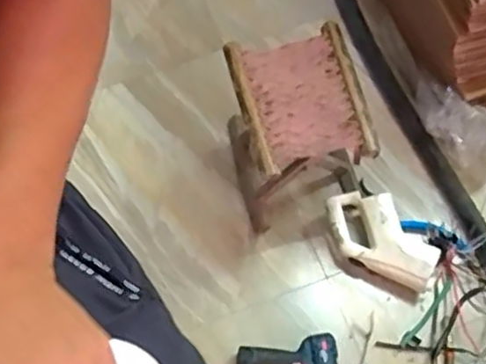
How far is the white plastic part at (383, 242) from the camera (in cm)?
134.3
